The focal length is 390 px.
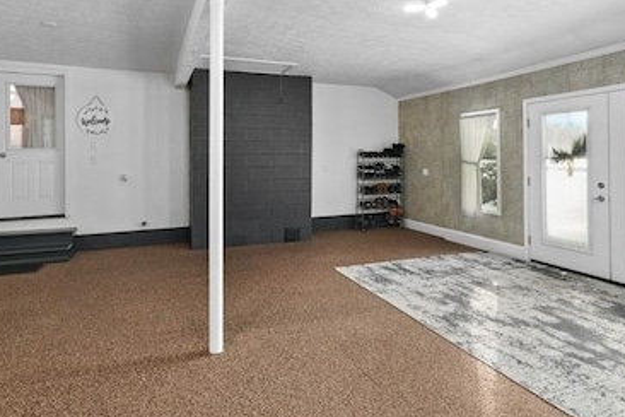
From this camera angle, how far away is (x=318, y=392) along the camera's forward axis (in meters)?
2.28

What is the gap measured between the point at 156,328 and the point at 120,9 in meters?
2.82

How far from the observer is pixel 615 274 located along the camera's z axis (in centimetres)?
417

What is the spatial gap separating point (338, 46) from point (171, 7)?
2066 mm

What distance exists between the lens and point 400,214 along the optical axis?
759 cm

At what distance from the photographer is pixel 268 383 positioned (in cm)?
237

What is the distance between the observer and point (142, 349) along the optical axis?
2.79m

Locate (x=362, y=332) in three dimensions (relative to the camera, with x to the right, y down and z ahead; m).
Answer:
(0.39, 0.93, 3.05)

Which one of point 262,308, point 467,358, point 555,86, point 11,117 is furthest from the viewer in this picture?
point 11,117

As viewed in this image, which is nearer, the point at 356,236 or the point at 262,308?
the point at 262,308

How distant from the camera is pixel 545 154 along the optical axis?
485 centimetres

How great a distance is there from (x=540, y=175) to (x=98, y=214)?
625 centimetres

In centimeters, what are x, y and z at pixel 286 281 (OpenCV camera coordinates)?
(-28, 77, 434)

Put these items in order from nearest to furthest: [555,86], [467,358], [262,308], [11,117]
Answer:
1. [467,358]
2. [262,308]
3. [555,86]
4. [11,117]

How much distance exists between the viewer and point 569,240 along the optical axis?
4635 mm

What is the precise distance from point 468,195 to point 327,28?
355 centimetres

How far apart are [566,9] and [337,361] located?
11.7ft

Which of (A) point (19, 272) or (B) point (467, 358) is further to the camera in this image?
(A) point (19, 272)

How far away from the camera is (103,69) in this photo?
19.0ft

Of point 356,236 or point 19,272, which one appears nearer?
point 19,272

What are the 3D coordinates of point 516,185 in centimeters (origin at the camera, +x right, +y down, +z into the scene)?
(278, -33, 528)

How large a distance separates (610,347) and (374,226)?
4980 millimetres

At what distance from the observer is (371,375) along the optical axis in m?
2.46
